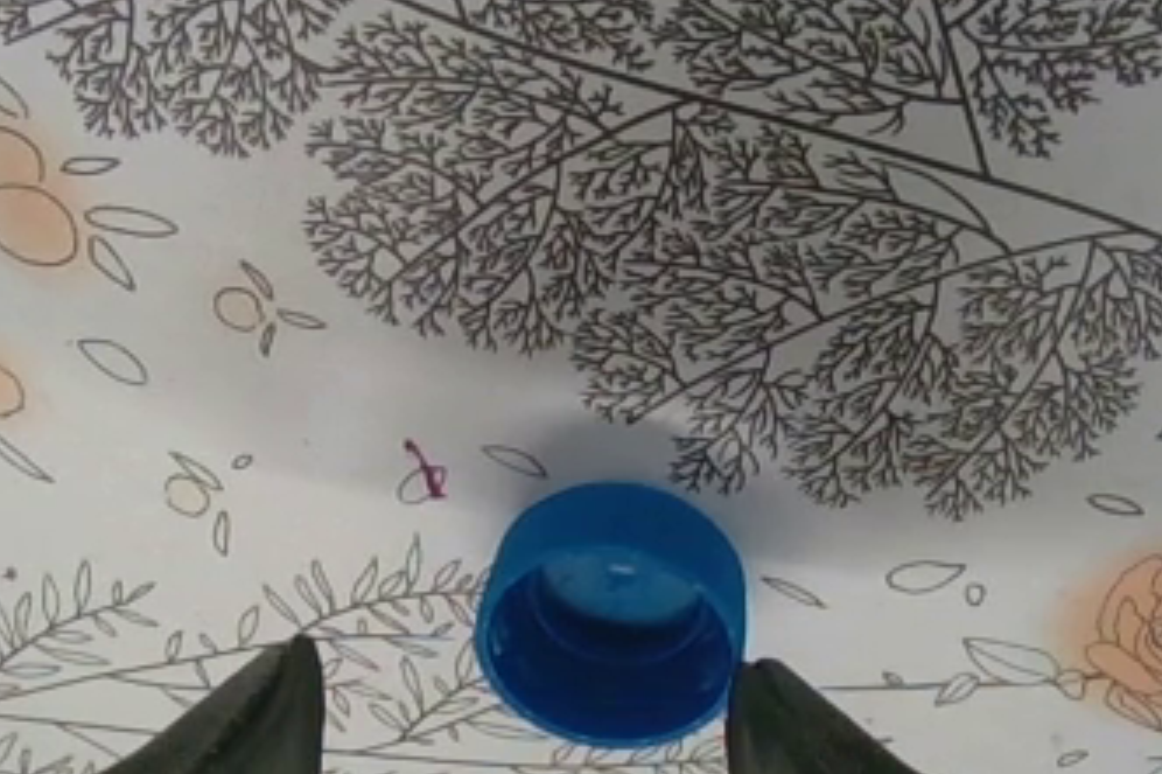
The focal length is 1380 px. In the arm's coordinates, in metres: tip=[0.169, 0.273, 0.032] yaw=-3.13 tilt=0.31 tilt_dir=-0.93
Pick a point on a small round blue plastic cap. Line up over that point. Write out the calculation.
Small round blue plastic cap: pixel (614, 621)
Where the gripper would land: (553, 573)
Offset right in the picture: about 0.007 m
Offset up in the picture: about -0.007 m
Picture right, in the arm's axes = (cos(yaw), sin(yaw)) = (cos(-3.13), sin(-3.13)) = (-1.000, -0.012)
Picture up, in the arm's axes = (-sin(yaw), cos(yaw)) = (0.012, -1.000)
Move = offset right * picture right + offset up * picture up = 0.007 * (-1.000, -0.012) + (-0.007) * (0.012, -1.000) = (-0.007, 0.007) m
Goal = tip + move = (0.169, 0.273) + (-0.007, 0.007) = (0.162, 0.280) m
Length of the move = sqrt((-0.007)^2 + 0.007^2) = 0.010 m
Lined up already (within 0.02 m)? 0.010 < 0.02, so yes
